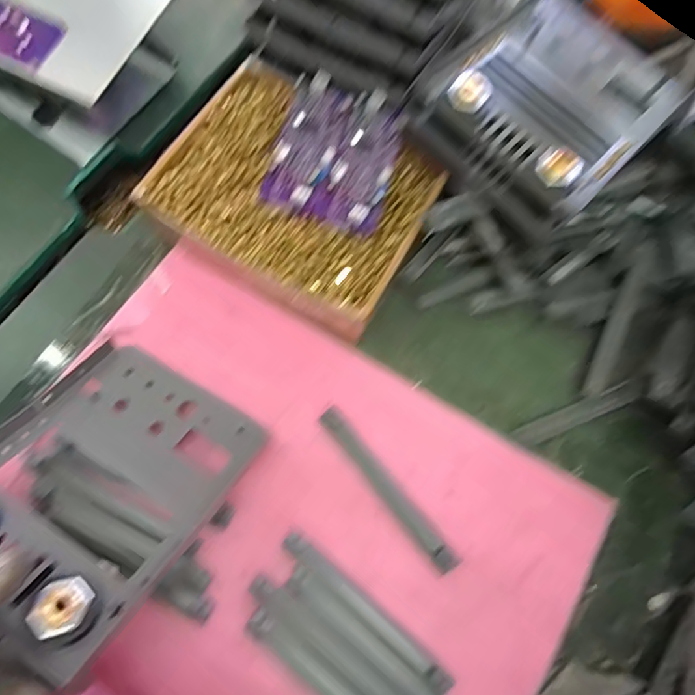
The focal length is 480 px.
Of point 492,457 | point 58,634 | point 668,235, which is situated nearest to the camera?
point 58,634

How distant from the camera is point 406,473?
1.241ft

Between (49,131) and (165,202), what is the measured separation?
19.1 cm

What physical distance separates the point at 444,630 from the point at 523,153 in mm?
356

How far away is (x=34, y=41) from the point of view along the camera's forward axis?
1.388ft

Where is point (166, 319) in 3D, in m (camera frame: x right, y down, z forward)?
(-0.154, -0.024, 0.404)

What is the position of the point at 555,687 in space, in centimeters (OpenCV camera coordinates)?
(14.5, 23.8, 33.7)

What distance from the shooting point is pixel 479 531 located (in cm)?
37.3

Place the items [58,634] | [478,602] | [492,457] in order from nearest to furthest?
[58,634]
[478,602]
[492,457]

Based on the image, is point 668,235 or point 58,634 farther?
point 668,235

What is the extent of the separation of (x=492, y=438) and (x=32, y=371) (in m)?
0.380

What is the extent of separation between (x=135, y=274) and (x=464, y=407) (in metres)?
0.308

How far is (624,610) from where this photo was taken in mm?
367

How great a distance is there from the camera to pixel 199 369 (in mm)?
398

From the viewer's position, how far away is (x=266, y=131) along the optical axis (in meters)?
0.421

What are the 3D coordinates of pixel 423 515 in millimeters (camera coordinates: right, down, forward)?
(58, 129, 369)

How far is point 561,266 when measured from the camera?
426 millimetres

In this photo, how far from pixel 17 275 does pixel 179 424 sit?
0.211 m

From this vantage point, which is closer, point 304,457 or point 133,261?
point 304,457

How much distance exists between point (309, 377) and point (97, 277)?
0.210 metres

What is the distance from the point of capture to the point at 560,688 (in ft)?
1.103

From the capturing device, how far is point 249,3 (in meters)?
0.410

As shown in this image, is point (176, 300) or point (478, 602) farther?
point (176, 300)
